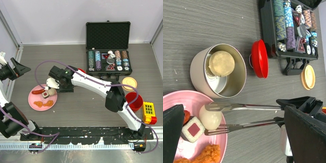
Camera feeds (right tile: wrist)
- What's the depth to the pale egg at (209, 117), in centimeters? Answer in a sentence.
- The distance between the lens and the pale egg at (209, 117) is 35 centimeters.
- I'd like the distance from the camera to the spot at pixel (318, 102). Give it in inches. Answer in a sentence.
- The estimated depth of the spot at pixel (318, 102) from the camera is 14 inches.
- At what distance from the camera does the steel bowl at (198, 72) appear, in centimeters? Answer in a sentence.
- The range from the camera to the steel bowl at (198, 72) is 34 centimeters.
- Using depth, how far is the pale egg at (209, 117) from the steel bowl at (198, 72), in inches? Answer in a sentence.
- The pale egg at (209, 117) and the steel bowl at (198, 72) are 4 inches apart.
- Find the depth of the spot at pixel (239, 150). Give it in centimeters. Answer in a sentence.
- Relative to the camera, the spot at pixel (239, 150) sits at a depth of 45 centimeters.
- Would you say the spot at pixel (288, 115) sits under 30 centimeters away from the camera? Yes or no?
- yes
